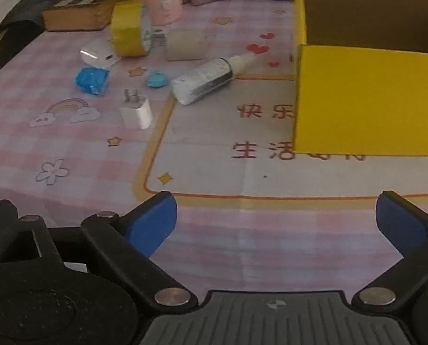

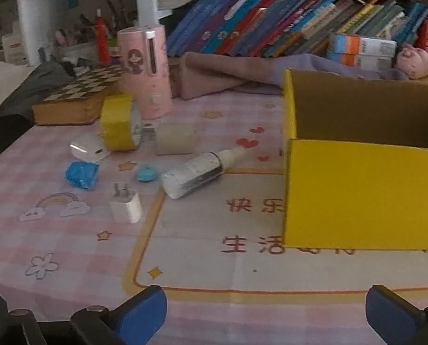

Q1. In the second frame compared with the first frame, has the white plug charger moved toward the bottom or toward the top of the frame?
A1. toward the bottom

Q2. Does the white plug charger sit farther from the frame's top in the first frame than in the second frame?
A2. no

